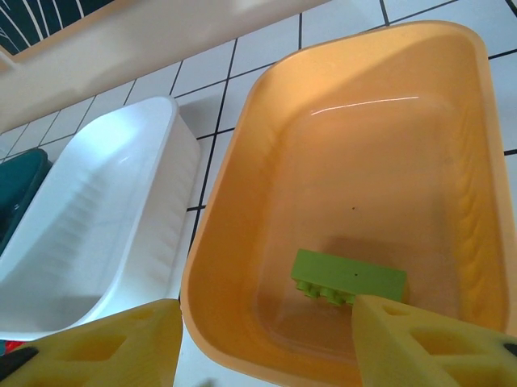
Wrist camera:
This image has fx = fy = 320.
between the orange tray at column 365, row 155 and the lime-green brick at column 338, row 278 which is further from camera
the orange tray
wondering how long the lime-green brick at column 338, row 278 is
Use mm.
64 mm
